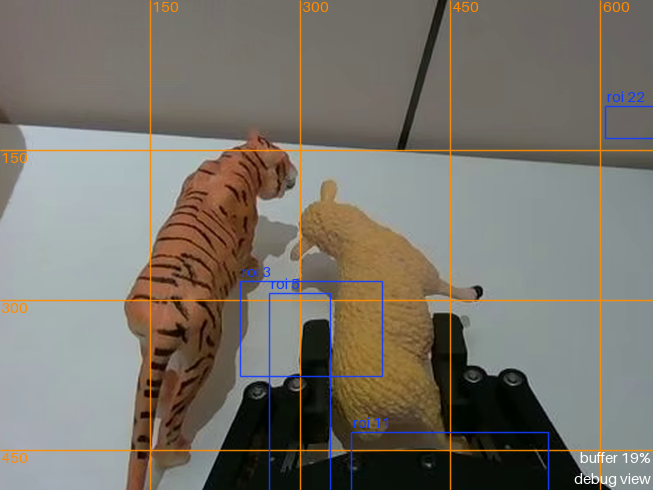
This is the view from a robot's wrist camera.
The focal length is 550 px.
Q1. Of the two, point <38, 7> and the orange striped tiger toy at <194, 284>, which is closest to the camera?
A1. The orange striped tiger toy at <194, 284>

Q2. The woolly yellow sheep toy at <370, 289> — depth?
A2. 17.1 cm

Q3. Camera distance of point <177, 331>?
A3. 13.8 cm

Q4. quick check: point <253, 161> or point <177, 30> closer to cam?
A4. Point <253, 161>

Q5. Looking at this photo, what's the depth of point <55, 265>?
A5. 20.7 cm

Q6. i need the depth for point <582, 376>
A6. 21.3 cm

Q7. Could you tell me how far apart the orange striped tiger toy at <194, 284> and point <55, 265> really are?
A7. 9.0 cm

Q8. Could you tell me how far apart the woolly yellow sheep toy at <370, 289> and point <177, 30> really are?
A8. 15.6 cm

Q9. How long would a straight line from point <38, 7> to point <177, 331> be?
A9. 17.7 cm

